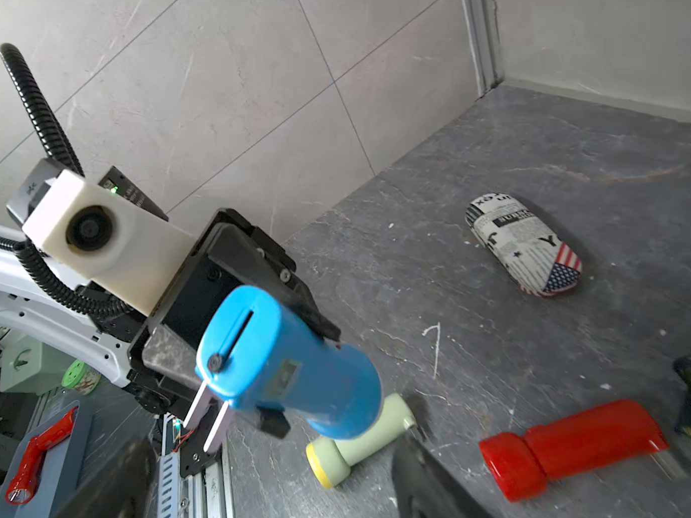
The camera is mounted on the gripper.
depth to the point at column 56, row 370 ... 27 inches
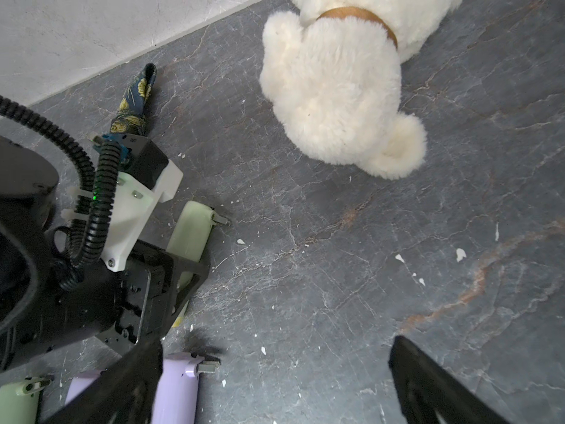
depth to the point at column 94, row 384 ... 2 inches
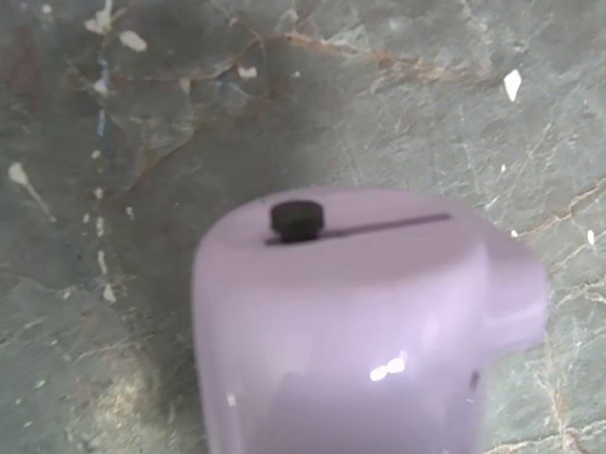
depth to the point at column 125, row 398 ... 4 inches
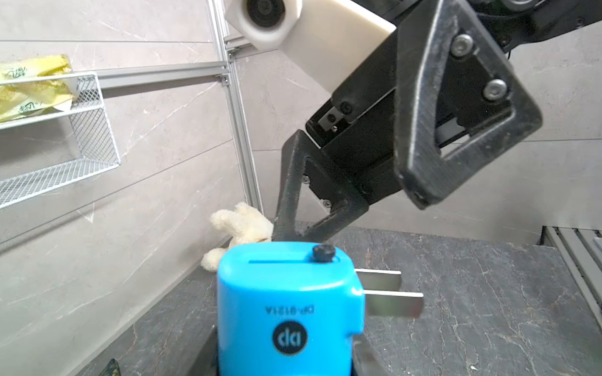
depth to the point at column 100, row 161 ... 18 inches
